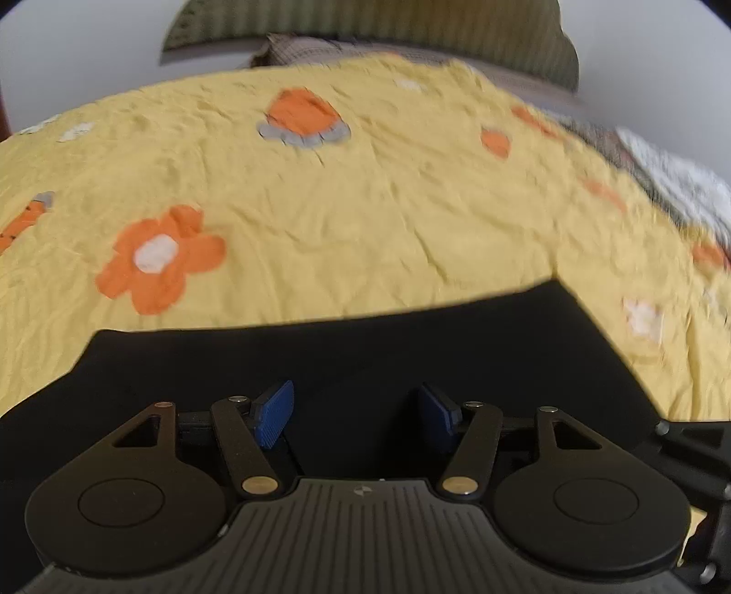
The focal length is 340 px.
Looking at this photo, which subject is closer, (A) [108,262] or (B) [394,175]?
(A) [108,262]

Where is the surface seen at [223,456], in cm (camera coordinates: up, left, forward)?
(-3.4, 3.2, 7.0)

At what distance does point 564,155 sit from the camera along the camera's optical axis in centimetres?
46.4

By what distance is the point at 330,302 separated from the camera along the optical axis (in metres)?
0.203

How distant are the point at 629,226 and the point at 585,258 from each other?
0.600 feet

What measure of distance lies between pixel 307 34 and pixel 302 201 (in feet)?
3.949

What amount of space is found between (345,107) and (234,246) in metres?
0.302

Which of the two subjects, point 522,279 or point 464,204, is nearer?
point 522,279

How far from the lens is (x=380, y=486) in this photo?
63 millimetres

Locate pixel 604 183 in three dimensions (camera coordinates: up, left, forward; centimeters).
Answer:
(21.2, -40.7, 43.7)

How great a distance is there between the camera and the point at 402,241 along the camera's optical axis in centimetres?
24.5

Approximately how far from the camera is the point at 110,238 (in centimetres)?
20.7

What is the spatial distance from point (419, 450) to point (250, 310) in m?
0.119

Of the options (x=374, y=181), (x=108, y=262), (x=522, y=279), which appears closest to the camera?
(x=108, y=262)

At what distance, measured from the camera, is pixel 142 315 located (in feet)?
0.573

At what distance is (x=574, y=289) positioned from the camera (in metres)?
0.248

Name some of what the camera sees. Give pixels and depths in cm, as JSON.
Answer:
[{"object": "pants", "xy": [365, 357], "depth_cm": 17.6}, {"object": "bed", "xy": [365, 192], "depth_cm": 27.6}]

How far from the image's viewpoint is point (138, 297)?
0.596ft
